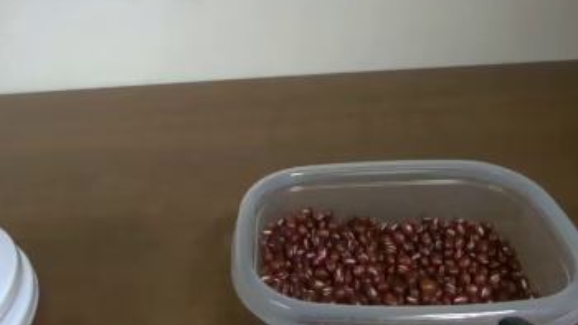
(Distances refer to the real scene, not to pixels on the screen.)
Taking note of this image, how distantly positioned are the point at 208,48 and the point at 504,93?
0.316 metres

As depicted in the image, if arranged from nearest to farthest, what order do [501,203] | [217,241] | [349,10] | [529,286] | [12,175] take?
1. [529,286]
2. [501,203]
3. [217,241]
4. [12,175]
5. [349,10]

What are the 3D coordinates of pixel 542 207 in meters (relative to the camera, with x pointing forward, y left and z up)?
(0.282, -0.125, -0.022)

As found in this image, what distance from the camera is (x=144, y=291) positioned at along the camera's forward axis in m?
0.339

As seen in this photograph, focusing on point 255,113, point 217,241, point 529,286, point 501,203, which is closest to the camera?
point 529,286

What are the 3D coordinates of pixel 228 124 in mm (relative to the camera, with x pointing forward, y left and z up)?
(529, 61, 38)

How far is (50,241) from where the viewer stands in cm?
38.0

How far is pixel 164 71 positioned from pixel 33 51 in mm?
154

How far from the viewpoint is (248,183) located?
0.439 meters

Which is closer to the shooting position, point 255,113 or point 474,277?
point 474,277

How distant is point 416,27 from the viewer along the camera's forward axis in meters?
0.599

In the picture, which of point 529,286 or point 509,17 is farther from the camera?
point 509,17

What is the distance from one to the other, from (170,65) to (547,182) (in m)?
0.400

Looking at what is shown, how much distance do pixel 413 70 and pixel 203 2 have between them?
24.7cm

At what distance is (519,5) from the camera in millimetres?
592

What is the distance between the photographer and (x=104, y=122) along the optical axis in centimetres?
54.2

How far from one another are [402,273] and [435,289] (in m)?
0.018

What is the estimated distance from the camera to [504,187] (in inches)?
11.96

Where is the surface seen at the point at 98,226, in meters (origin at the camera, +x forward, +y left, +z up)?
(0.395, 0.145, -0.049)

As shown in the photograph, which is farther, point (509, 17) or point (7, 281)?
point (509, 17)

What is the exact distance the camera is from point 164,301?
33.2cm

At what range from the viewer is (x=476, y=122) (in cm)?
51.4

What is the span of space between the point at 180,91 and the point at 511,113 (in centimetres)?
34.1
